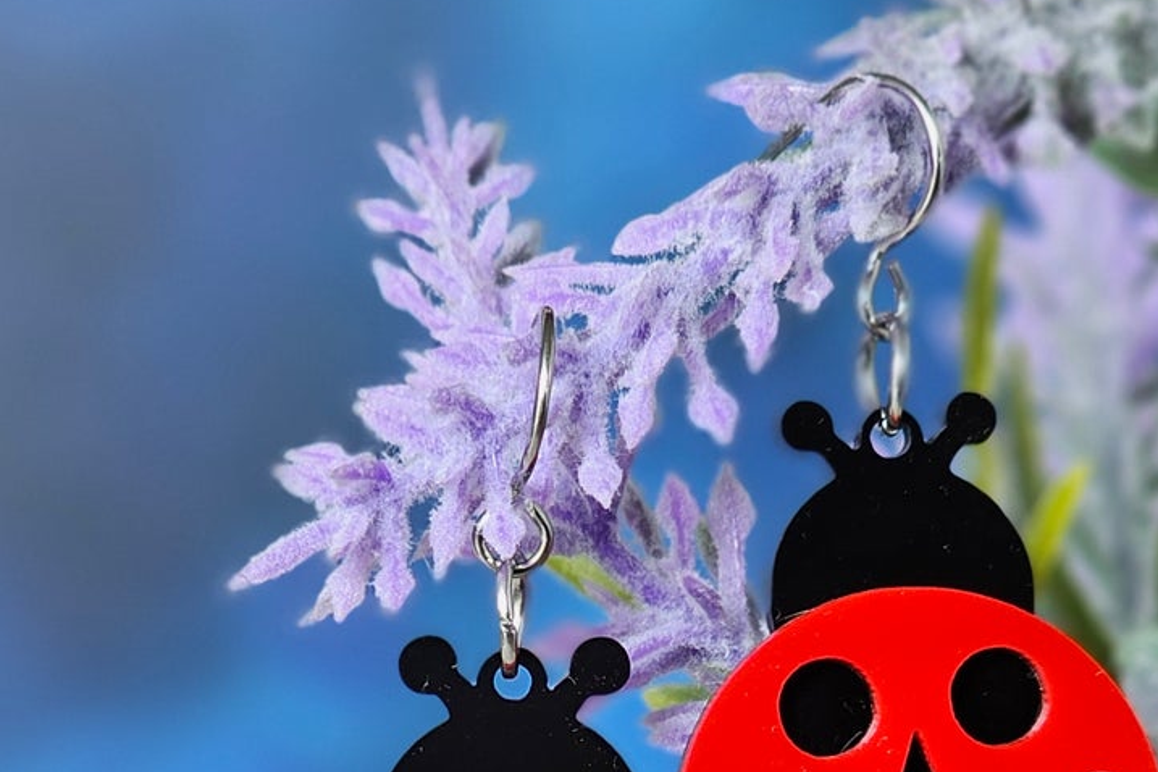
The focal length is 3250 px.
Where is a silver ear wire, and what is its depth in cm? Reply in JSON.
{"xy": [541, 524], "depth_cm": 20.5}
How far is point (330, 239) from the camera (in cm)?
37.3
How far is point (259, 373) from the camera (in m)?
0.372
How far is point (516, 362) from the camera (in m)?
0.201
